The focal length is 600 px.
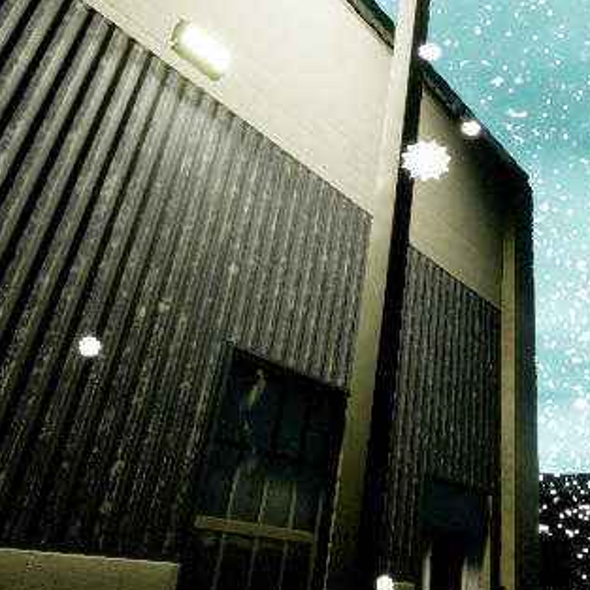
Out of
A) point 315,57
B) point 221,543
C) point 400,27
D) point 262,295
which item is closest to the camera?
point 400,27

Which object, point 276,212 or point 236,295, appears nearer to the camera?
point 236,295

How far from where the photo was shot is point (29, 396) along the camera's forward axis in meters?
3.88

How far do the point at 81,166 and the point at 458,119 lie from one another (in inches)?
233

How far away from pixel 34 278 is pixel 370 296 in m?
2.07

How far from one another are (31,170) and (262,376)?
2.39 metres

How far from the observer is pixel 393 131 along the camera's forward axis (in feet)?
13.0

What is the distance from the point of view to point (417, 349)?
675cm

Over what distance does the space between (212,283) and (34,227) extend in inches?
53.1

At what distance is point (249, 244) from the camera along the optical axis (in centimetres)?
525

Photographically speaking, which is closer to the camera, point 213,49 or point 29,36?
point 29,36

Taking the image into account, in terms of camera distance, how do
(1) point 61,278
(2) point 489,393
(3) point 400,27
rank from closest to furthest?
(1) point 61,278, (3) point 400,27, (2) point 489,393

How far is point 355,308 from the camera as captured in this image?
20.0 ft

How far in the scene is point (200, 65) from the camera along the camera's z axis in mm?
5093

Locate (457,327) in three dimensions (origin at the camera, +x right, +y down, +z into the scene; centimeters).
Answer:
(207, 38, 746)

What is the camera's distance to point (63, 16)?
437cm

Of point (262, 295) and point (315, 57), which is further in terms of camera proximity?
point (315, 57)

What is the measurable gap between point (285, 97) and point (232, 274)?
6.54 ft

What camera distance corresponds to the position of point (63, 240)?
13.6ft

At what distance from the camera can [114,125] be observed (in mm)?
4523

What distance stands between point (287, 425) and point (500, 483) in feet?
11.9

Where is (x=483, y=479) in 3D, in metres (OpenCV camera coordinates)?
(2.31, 2.21, 7.28)

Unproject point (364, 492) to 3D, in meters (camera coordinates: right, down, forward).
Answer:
(0.36, 0.96, 3.06)
